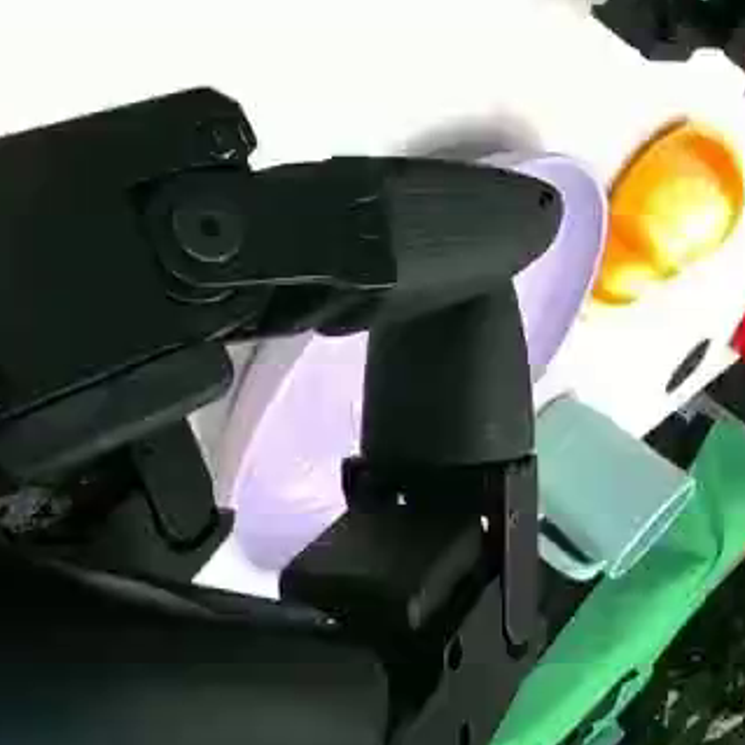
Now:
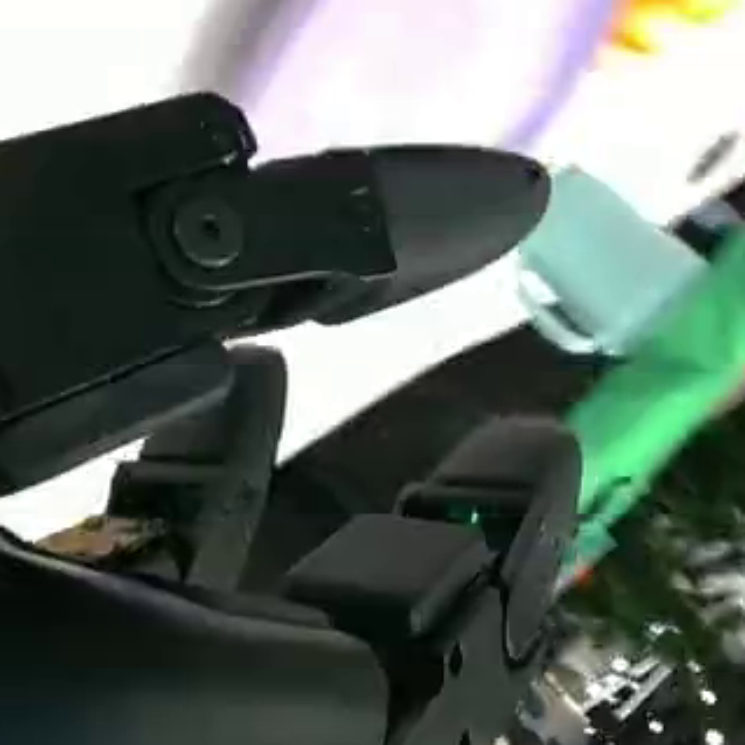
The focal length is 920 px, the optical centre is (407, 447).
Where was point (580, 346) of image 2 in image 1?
[584, 573]
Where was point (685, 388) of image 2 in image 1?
[683, 576]
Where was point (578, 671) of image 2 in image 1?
out of view
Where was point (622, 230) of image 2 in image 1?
[613, 454]
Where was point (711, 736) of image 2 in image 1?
out of view
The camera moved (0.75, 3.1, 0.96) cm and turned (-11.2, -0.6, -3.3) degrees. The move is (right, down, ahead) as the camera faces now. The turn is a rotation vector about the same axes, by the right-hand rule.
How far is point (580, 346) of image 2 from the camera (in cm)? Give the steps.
Match in image 1: (584, 573)
Lens distortion: small
Corrected for the turn = (584, 573) rotated by (11.2, 0.6, 3.3) degrees = (590, 403)
Parallax in y = 403 - 346 = 57 px
Pixels from centre = 403 - 447 = -44 px
Depth = (focal length * move down - pixels from centre * move ahead) / parallax = (920 * 3.1 - (-44) * 0.96) / 57 = (2852 - (-42.24)) / 57 = 2894.24 / 57 = 50.8 cm
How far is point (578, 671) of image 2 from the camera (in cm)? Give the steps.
Match in image 1: out of view, so can't triangulate
Estimated depth: about 464.9 cm
